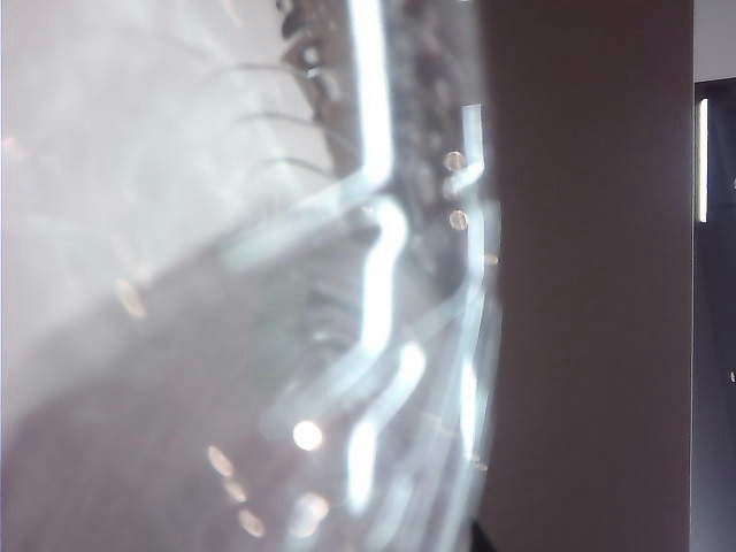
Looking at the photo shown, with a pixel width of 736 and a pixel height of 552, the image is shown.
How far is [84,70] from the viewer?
348mm

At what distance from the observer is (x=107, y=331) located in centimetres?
35.8

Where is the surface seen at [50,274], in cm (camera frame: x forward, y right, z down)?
(34.0, -21.0, 0.0)

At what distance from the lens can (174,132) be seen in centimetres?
39.5

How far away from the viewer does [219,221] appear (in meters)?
0.419

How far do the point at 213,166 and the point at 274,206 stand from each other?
6.1cm

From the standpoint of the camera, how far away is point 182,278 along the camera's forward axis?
39.4 cm

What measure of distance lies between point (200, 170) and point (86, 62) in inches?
4.00

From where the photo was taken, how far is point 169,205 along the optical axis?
0.394m

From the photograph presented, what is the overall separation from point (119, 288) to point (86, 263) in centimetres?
2.6

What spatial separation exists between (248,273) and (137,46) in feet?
0.595

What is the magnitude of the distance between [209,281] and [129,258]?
59mm

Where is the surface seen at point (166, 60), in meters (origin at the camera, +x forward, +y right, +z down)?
(0.386, -0.153, -0.157)

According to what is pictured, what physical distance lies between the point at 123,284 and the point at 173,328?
0.149 ft

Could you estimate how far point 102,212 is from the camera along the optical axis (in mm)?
363

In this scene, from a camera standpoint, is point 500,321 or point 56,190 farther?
point 500,321

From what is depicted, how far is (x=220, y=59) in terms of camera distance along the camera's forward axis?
1.348ft

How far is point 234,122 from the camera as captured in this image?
426 millimetres

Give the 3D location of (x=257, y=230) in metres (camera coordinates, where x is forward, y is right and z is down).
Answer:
(0.441, -0.099, -0.037)

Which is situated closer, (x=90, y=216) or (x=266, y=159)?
(x=90, y=216)
